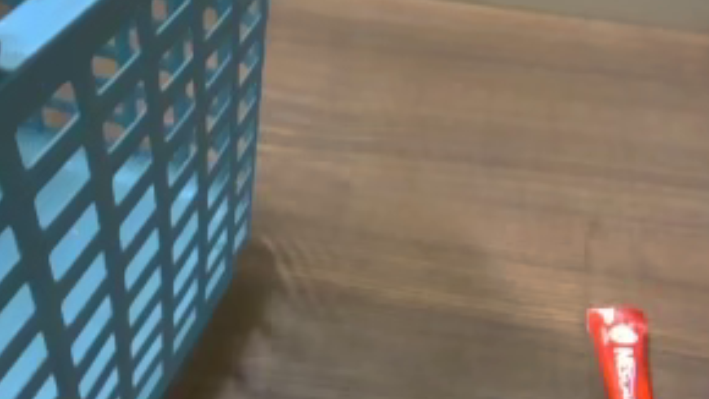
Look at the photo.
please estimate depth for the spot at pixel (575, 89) 0.658 m
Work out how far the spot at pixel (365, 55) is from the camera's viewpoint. 0.684 m
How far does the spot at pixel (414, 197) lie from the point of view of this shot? 0.553 m
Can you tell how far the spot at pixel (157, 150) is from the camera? 0.288 m
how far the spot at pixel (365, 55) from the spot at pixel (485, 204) 0.202 m
